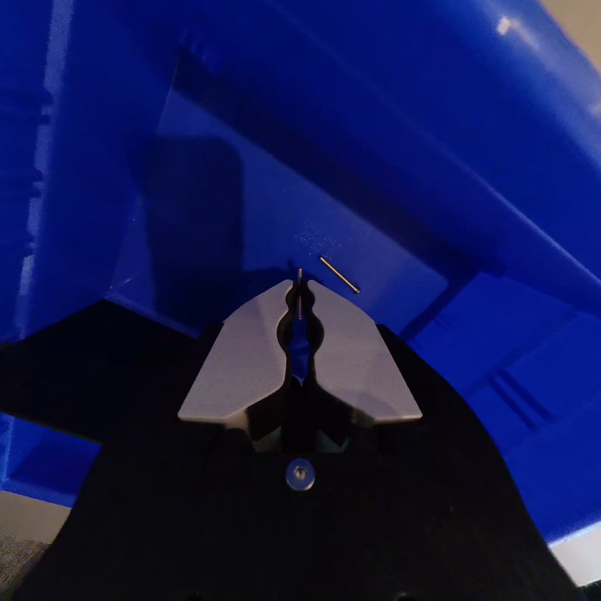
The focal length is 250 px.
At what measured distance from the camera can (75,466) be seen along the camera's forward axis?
18.7 cm

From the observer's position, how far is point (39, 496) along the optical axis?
172 millimetres

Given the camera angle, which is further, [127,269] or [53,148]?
[127,269]

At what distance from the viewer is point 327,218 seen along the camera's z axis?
0.14 meters

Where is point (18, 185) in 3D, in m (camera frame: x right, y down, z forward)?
(-0.086, -0.035, 0.077)

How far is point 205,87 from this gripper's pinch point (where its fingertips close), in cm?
10.1

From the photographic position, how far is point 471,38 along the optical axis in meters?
0.03

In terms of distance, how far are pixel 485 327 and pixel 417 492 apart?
4.54 inches

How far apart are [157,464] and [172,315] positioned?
12.3 centimetres

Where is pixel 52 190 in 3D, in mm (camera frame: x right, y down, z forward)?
(-86, -38, 87)

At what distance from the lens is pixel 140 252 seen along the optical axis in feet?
0.47

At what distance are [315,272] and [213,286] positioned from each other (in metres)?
0.06

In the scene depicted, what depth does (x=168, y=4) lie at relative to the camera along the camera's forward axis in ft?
0.24

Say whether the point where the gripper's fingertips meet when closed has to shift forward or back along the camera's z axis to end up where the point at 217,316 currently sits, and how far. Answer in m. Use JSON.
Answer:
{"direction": "forward", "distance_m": 0.019}

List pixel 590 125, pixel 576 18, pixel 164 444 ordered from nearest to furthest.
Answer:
pixel 590 125, pixel 164 444, pixel 576 18

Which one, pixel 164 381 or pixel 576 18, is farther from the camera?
pixel 576 18

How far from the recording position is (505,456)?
103 millimetres

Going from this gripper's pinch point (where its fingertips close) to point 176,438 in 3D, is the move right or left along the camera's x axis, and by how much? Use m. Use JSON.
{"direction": "left", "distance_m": 0.029}

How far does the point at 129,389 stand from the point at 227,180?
11.1 centimetres

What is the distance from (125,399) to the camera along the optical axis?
4.41 inches

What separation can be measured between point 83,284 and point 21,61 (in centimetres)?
9.3

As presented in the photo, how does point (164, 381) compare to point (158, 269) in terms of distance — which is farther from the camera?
point (158, 269)

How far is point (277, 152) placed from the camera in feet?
0.40

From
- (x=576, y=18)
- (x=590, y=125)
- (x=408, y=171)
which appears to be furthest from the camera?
(x=576, y=18)

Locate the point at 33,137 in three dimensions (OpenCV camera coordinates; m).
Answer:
(-0.078, -0.048, 0.074)

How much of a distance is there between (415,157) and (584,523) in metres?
0.12

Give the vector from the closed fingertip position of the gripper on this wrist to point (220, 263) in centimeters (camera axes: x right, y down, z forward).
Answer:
(-4.6, -1.3, 0.2)
